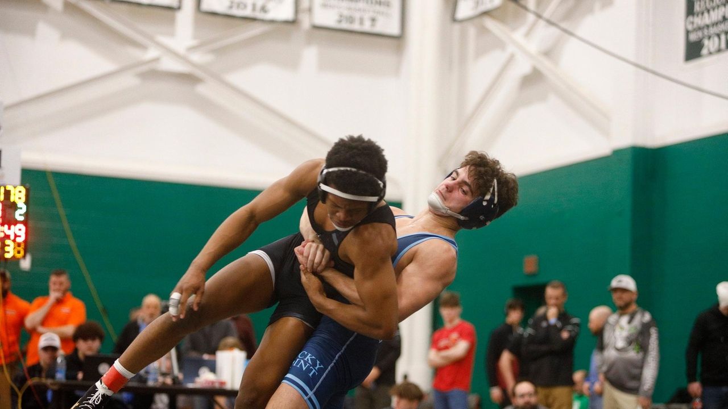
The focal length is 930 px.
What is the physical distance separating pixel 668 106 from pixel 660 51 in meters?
0.60

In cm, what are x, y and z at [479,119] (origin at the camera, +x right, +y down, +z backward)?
(160, -119, -1293)

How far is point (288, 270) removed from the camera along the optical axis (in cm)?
411

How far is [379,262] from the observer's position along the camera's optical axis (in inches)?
146

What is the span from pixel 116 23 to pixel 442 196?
350 inches

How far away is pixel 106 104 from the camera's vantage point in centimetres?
1212

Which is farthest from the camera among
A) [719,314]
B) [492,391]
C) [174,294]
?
[492,391]

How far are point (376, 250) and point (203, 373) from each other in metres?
4.05

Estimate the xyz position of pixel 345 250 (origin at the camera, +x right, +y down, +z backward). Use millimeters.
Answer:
(-76, 191, -3828)

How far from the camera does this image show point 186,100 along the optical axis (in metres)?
12.5

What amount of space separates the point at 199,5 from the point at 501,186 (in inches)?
355

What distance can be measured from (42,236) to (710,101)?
308 inches

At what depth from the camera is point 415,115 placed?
1328 centimetres

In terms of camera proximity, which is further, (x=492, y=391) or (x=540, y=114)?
(x=540, y=114)

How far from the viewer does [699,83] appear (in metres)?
9.55

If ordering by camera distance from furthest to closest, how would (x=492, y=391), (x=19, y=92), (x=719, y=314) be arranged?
(x=19, y=92) > (x=492, y=391) > (x=719, y=314)

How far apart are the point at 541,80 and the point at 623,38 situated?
1.74 metres

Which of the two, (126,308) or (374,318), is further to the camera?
(126,308)

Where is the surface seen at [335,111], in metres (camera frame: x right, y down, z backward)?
(-0.41, -1.32, -13.22)

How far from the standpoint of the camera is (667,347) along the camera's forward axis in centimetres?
941

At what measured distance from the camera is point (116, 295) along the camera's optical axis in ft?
38.3

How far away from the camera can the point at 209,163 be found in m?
12.6
